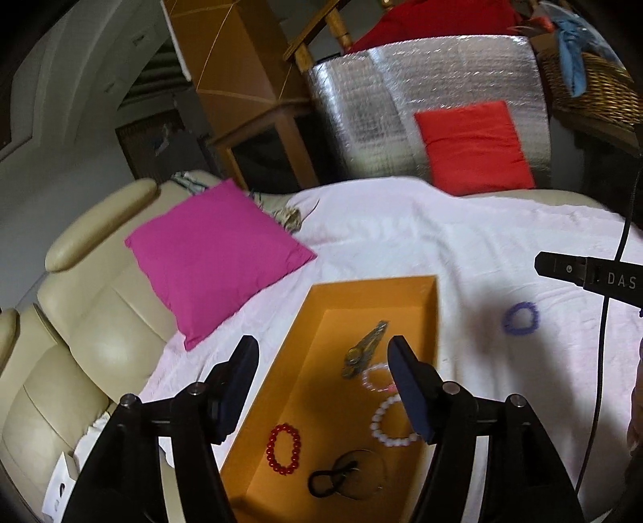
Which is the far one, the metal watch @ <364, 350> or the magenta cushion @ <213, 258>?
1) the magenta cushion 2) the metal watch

1)

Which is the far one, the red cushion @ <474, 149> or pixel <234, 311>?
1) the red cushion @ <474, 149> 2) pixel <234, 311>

1)

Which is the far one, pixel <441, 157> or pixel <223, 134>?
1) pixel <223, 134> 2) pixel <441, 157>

1)

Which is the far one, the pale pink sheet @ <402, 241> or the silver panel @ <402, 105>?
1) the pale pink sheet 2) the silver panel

2)

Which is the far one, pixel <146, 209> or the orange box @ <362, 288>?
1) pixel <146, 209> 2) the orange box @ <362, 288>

1)

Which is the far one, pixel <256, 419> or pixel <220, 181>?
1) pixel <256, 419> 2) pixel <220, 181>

2)

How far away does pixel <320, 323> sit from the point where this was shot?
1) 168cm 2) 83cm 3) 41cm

3)

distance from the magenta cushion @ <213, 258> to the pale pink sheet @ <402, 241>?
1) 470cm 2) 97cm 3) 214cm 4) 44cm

4)

